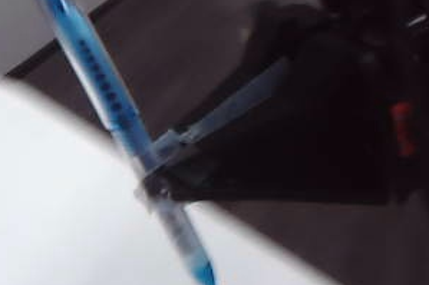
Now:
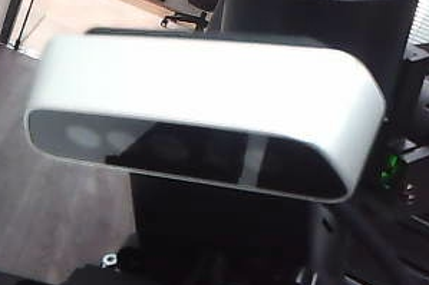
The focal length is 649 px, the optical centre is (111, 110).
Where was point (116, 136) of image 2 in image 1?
moved
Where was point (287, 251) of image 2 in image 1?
moved
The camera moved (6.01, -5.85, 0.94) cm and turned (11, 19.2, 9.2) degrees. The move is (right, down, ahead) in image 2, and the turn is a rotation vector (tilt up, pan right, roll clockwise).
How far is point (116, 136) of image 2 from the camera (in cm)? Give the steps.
Same point in image 1: it moved, so can't triangulate
Estimated depth ≈ 14.0 cm
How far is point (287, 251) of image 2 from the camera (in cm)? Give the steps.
Same point in image 1: it moved, so can't triangulate
Estimated depth ≈ 17.1 cm
